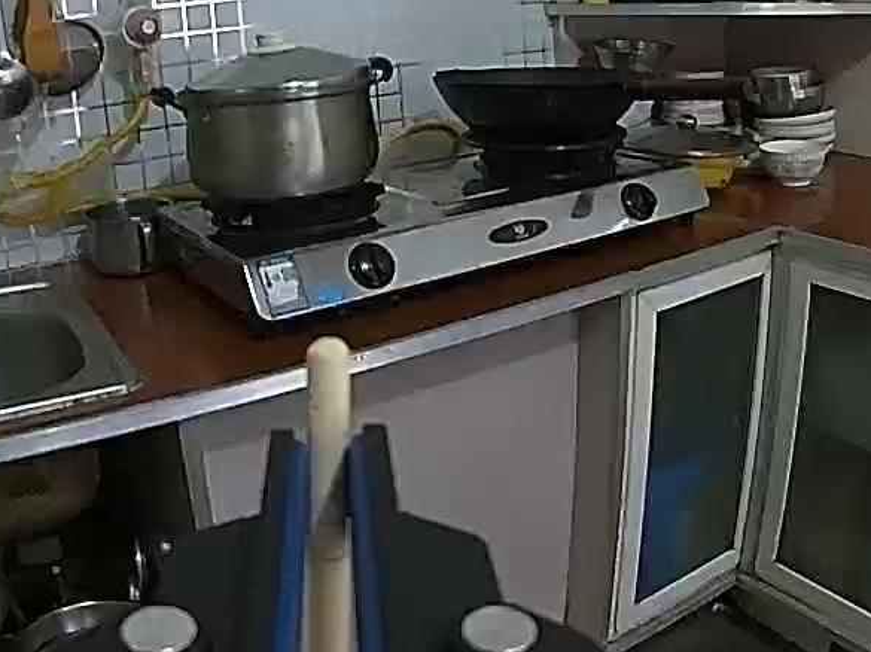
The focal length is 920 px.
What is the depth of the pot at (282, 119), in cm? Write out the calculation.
Real size ≈ 20.0 cm
Edge pixels: (272, 42), (272, 200)
Apparent size = 200 − 42 = 158 px
Depth = focal length × real size / apparent size = 920 × 20.0 / 158 = 116.5 cm
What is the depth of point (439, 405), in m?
1.107
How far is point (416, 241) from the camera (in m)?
1.056
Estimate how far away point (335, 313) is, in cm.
104.2
